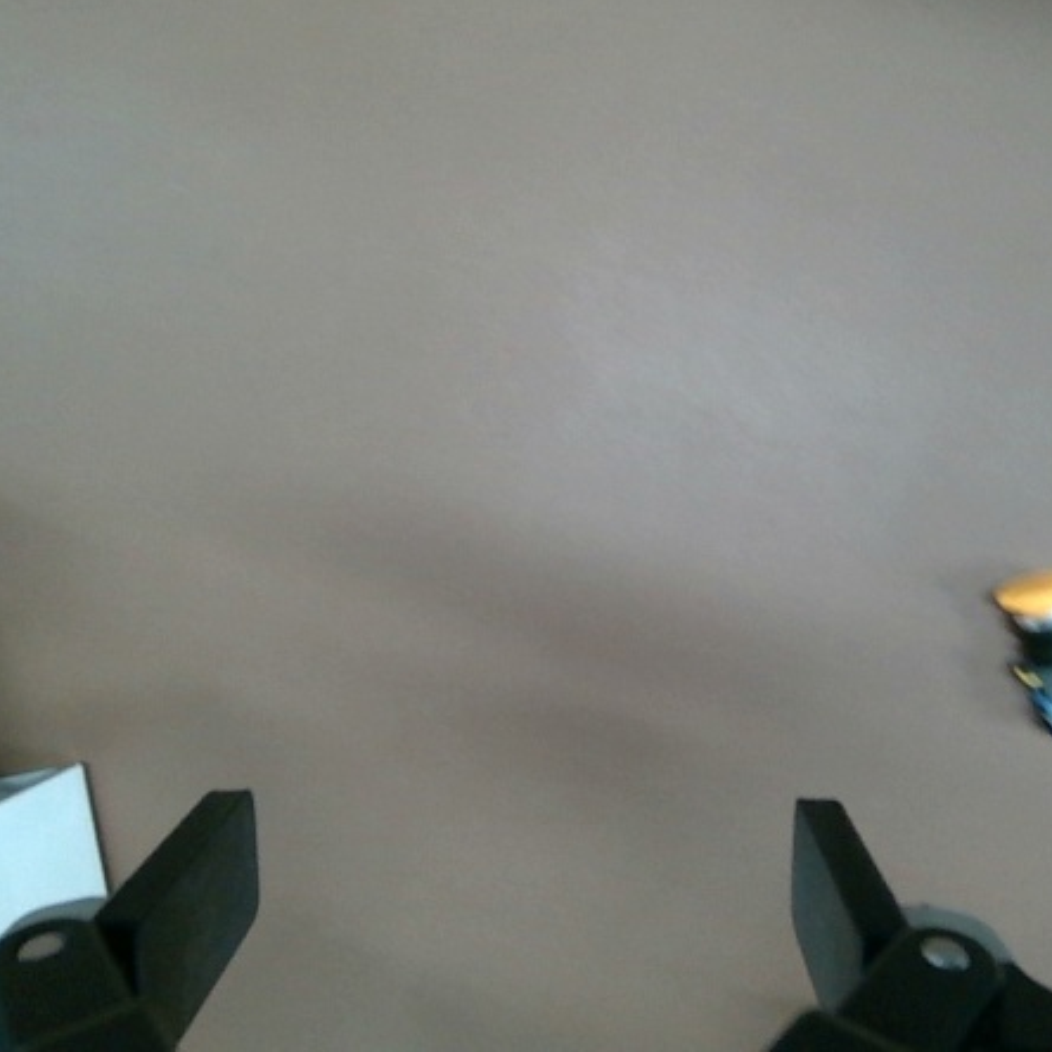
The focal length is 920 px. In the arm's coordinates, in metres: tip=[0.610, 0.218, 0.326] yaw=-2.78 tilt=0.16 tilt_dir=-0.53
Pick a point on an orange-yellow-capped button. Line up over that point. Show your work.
Orange-yellow-capped button: pixel (1043, 591)
Spot straight below the gripper: (629, 601)
Offset right in the picture: about 0.205 m
Offset up in the picture: about 0.007 m
Picture right, in the arm's axes = (cos(yaw), sin(yaw)) = (cos(-2.78), sin(-2.78)) = (-0.935, -0.354)
Picture up, in the arm's axes = (-sin(yaw), cos(yaw)) = (0.354, -0.935)
Move = offset right * picture right + offset up * picture up = 0.205 * (-0.935, -0.354) + 0.007 * (0.354, -0.935) = (-0.189, -0.079) m
New position = tip + move = (0.610, 0.218) + (-0.189, -0.079) = (0.421, 0.139) m
Distance to move = sqrt((-0.189)^2 + (-0.079)^2) = 0.205 m
Lined up before moving (within 0.02 m)? 0.205 >= 0.02, so no
